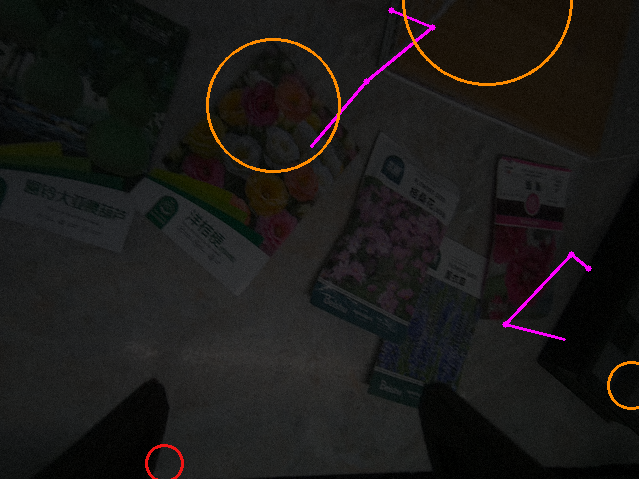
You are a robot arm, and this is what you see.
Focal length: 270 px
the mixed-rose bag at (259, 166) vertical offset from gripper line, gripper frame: 3.8 centimetres up
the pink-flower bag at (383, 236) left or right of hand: right
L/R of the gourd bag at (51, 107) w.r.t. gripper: left
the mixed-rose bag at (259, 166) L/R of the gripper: left
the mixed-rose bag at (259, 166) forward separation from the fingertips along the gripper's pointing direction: 17.7 centimetres
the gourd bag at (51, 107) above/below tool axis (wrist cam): 8.3 centimetres up
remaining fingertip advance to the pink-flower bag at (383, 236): 17.7 centimetres
